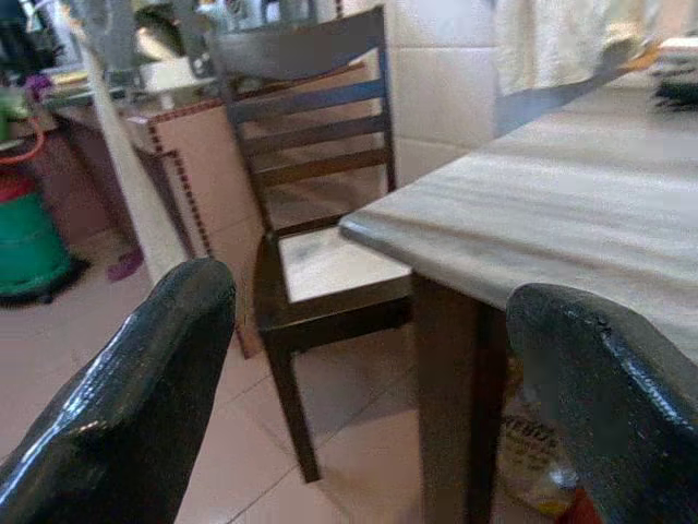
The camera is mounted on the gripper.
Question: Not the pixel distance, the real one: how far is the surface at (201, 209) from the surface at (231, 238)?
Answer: About 114 millimetres.

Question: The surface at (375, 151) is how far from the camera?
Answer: It's 1033 millimetres away.

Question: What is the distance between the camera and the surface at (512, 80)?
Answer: It's 855 millimetres away.

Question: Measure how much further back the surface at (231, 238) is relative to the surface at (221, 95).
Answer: Roughly 182 millimetres.

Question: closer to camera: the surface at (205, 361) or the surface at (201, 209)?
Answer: Pretty sure it's the surface at (205, 361).

